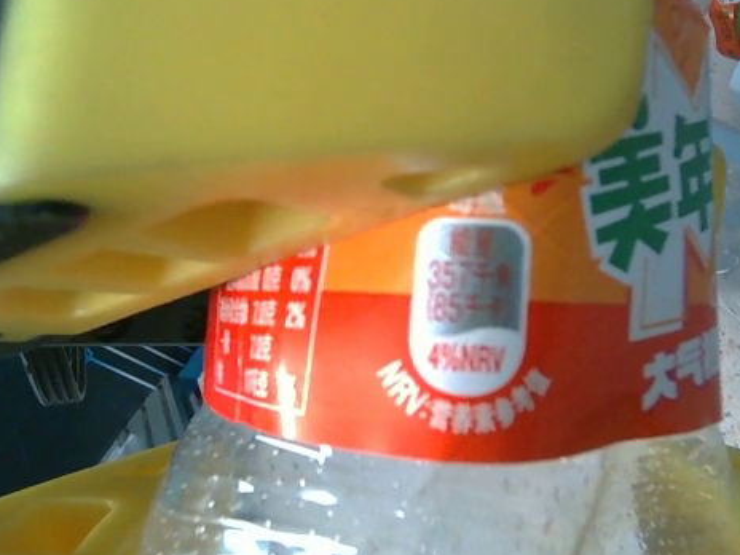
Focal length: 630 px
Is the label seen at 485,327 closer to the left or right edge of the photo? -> Right.
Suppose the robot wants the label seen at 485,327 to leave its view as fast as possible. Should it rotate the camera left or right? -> Left.
